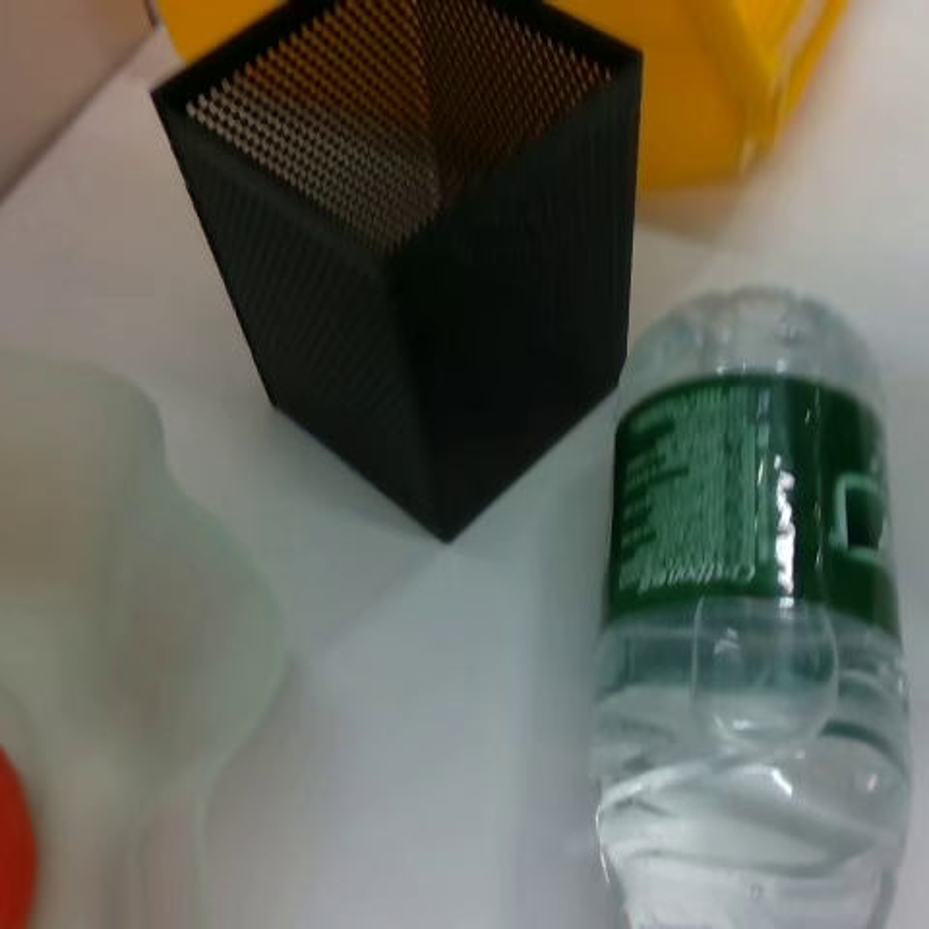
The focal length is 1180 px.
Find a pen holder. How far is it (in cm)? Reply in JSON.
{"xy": [426, 250], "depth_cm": 22.0}
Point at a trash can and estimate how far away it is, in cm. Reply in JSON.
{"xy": [508, 320], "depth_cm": 25.5}
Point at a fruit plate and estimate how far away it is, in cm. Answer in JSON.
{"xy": [39, 544], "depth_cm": 28.7}
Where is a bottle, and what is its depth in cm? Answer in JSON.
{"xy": [748, 581], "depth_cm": 22.1}
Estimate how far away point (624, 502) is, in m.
0.25
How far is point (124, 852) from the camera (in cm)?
26.2
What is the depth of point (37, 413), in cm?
27.5
